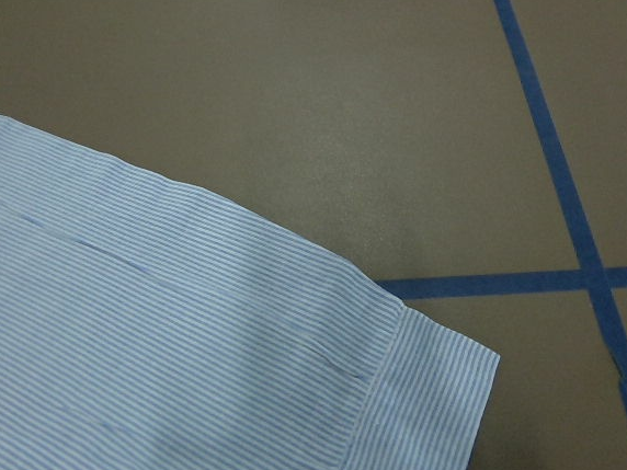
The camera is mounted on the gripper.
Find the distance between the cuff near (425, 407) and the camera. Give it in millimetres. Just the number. 207
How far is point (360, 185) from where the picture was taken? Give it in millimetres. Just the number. 260
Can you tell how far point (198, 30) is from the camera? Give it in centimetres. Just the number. 33
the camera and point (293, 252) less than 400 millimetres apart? yes
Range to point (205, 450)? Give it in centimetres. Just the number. 20
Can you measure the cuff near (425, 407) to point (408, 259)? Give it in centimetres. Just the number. 7
